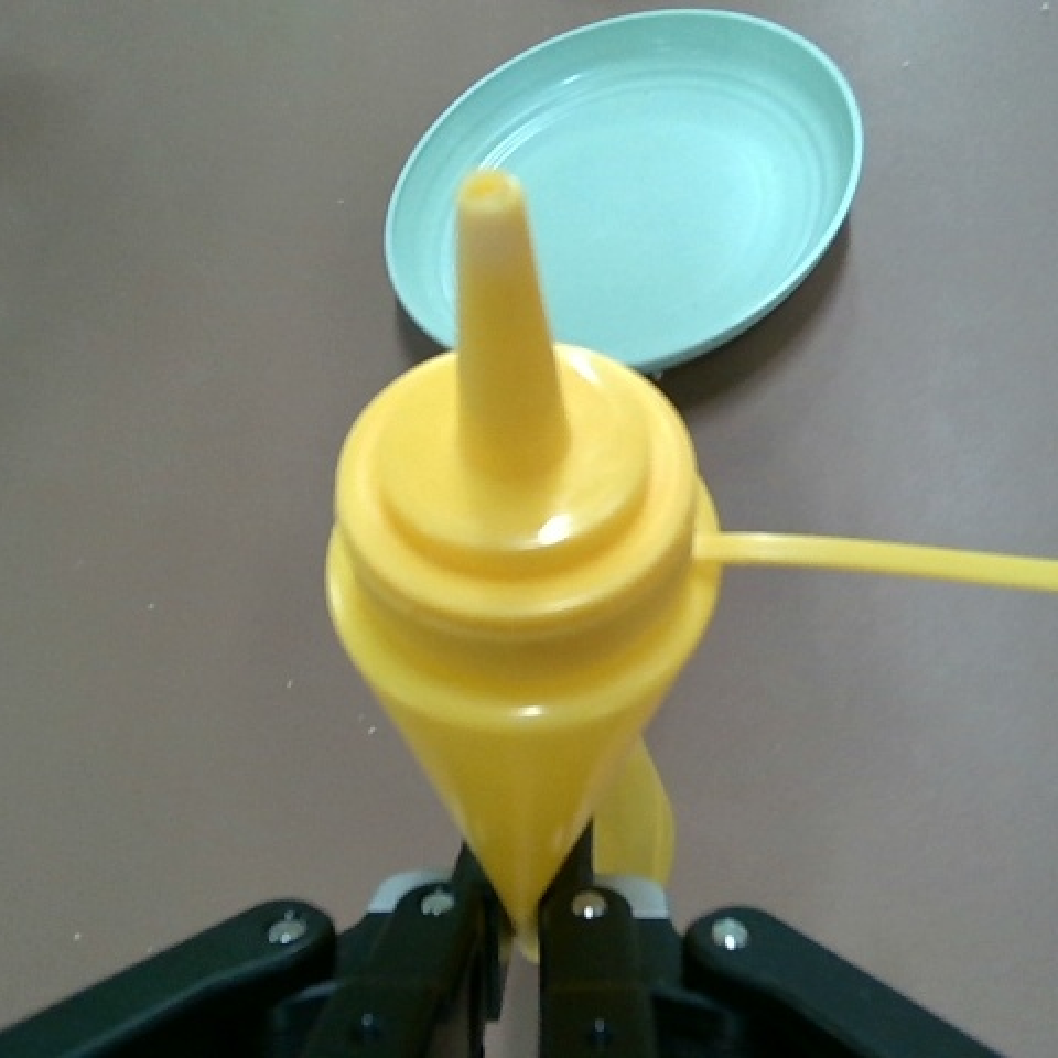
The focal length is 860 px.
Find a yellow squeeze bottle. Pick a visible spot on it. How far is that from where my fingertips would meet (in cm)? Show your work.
Where the fingertips would meet: at (539, 843), depth ≈ 16.4 cm
Yellow squeeze bottle: at (519, 594), depth ≈ 10.3 cm
Forward = object depth - fingertip depth = 10.3 - 16.4 = -6.1 cm
Right of the fingertips ≈ 0.2 cm
Down from the fingertips ≈ -5.2 cm
Distance = √(forward² + right² + down²) = √((-6.1)² + 0.2² + (-5.2)²) = 8.0 cm
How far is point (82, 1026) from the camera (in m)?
0.093
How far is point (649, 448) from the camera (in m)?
0.108
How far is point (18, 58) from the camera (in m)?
0.576
